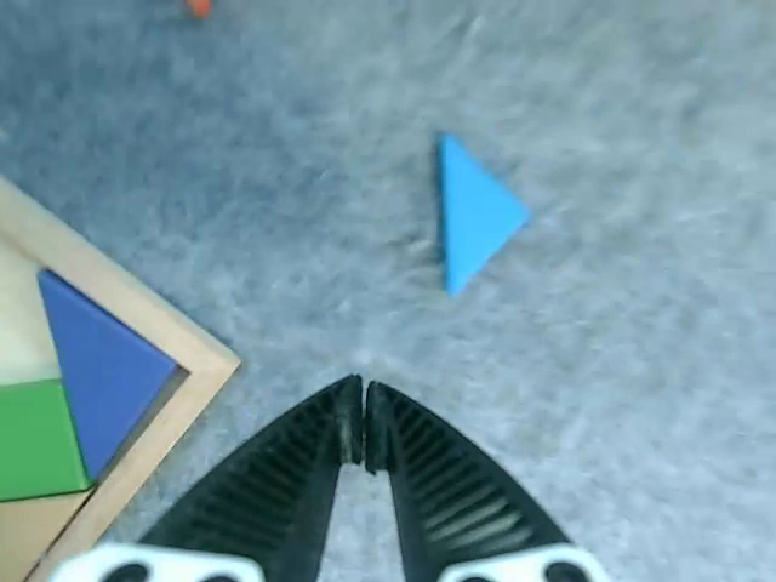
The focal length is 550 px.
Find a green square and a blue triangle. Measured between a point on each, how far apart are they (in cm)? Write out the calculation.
Green square: pixel (41, 463), depth ≈ 17.0 cm
Blue triangle: pixel (483, 212), depth ≈ 16.1 cm
Difference across the image ≈ 15.6 cm
Depth difference = 17.0 − 16.1 = 0.9 cm
Total distance = √(difference across the image² + depth difference²) = √(15.6² + 0.9²) = 15.6 cm
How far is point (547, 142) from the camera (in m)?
0.167
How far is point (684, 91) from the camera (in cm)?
16.5
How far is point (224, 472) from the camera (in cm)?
9.2
